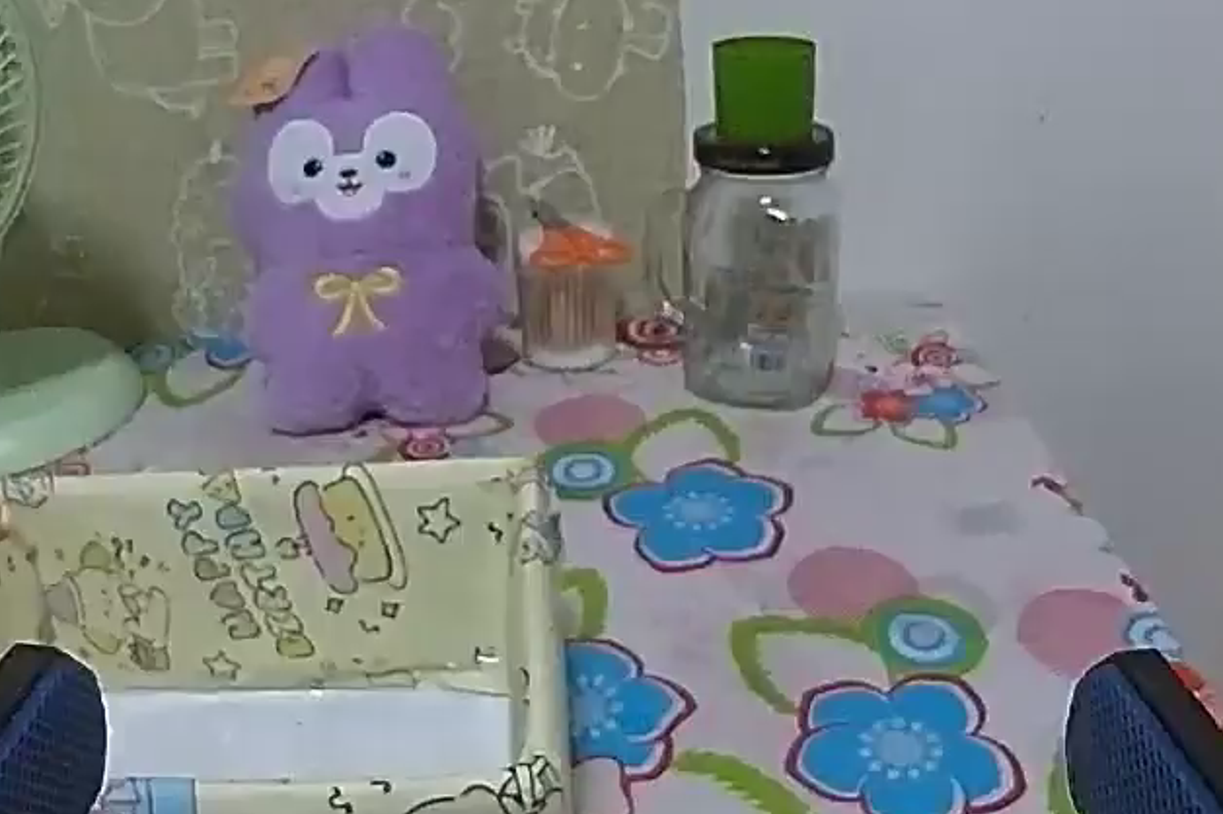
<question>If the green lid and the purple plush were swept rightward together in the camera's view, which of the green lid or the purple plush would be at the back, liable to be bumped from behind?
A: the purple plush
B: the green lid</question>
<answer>A</answer>
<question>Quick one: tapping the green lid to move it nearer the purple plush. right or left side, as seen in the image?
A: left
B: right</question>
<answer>B</answer>
